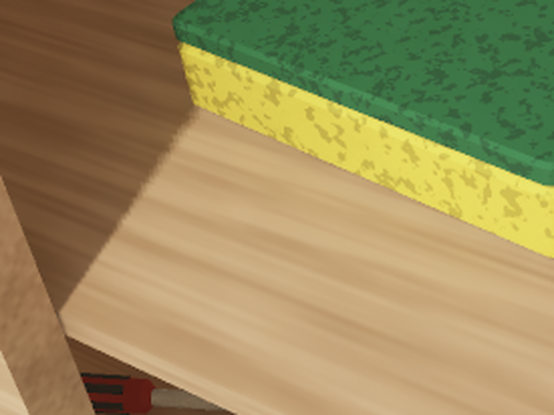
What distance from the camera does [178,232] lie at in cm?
28.0

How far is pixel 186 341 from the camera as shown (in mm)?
256

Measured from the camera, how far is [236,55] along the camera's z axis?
28.5 cm

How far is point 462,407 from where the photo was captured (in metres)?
0.232

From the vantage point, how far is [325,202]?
279mm

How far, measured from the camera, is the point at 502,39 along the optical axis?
10.58 inches
